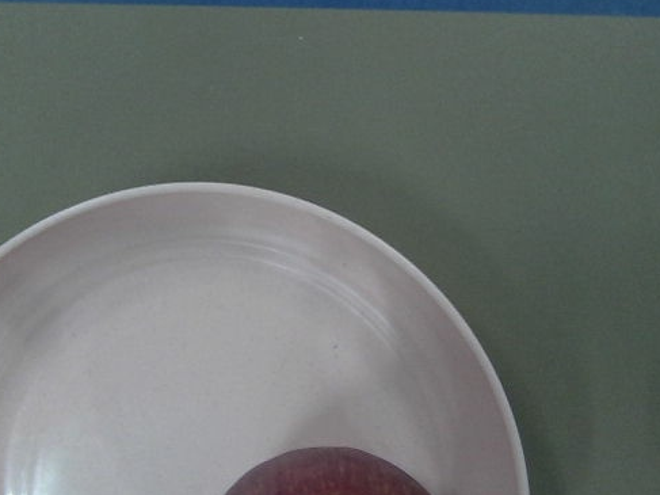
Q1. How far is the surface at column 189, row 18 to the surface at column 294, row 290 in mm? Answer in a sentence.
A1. I'd say 105 mm.

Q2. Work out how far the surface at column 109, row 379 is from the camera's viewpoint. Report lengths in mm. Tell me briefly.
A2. About 212 mm from the camera.

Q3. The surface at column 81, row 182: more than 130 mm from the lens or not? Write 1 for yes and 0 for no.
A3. 1

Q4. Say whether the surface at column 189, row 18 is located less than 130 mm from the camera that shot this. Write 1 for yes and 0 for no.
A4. 0

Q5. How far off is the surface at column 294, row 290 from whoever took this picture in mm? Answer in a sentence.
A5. It's roughly 212 mm from the lens.

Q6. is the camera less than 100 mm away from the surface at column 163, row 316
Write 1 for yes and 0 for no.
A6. 0

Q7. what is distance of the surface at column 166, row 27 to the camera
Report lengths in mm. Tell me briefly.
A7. 226 mm, roughly.

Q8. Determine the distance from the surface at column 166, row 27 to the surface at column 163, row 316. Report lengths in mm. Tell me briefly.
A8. About 103 mm, straight-line.

